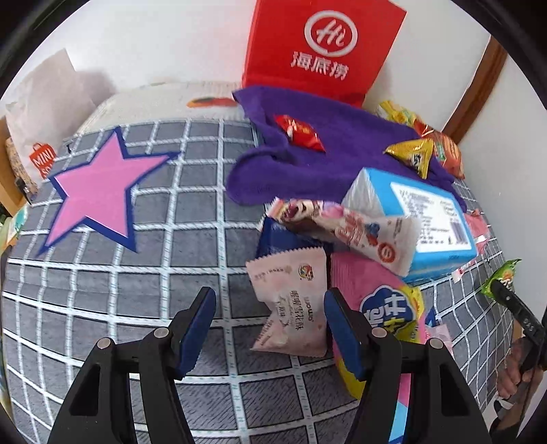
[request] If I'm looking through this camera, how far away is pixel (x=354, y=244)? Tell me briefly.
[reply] From the lens, pixel (x=354, y=244) is about 0.131 m away.
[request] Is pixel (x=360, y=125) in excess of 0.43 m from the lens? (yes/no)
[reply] no
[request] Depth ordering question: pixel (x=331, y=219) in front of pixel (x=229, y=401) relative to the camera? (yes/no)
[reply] no
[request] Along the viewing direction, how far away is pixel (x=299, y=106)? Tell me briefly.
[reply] The depth at pixel (x=299, y=106) is 0.277 m.
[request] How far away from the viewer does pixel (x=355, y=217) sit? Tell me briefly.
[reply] Pixel (x=355, y=217) is at a depth of 0.134 m.
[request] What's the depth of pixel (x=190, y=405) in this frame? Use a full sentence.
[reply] From where the picture was taken, pixel (x=190, y=405) is about 0.094 m away.
